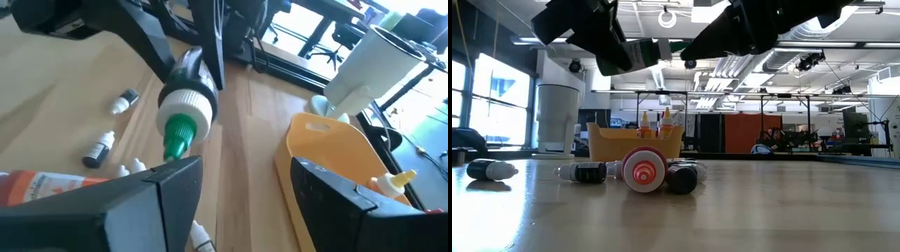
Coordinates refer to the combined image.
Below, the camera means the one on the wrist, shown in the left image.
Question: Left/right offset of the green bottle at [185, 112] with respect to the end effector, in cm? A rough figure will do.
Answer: Left by 3 centimetres.

